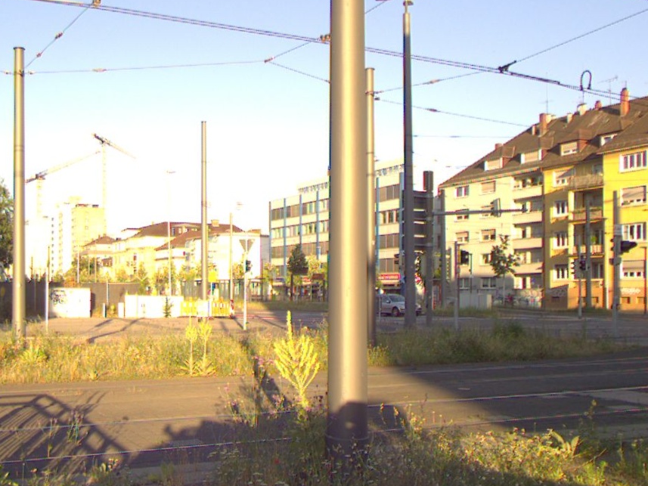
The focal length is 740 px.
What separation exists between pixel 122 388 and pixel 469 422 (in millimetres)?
4748

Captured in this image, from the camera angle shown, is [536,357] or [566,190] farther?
[566,190]

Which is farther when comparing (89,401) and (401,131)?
(401,131)

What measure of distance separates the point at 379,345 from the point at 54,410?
1055cm

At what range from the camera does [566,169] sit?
86.9 meters

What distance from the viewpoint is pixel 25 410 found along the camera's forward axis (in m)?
8.11

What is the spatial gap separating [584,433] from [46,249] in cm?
2094

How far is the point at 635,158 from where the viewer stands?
255 feet

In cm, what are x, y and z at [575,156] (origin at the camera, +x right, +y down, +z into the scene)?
(2522, -850, 8538)

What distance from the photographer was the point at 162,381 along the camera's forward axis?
11108 millimetres

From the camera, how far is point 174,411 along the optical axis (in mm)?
8493

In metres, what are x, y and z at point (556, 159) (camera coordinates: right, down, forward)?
(23.88, -8.40, 87.06)

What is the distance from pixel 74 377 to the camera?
11.2 meters

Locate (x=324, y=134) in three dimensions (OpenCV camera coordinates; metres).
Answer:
(-0.02, -0.71, 5.28)

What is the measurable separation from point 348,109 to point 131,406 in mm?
4965

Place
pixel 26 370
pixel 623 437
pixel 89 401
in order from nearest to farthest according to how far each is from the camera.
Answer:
pixel 623 437 → pixel 89 401 → pixel 26 370

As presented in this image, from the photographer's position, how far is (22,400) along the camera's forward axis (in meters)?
8.86

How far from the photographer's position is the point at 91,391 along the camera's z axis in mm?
9737

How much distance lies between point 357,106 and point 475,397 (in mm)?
5842

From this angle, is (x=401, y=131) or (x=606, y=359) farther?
(x=401, y=131)

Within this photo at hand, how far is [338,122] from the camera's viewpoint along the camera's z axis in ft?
17.4

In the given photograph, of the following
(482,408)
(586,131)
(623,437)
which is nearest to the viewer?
(623,437)

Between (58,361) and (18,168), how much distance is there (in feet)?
16.4
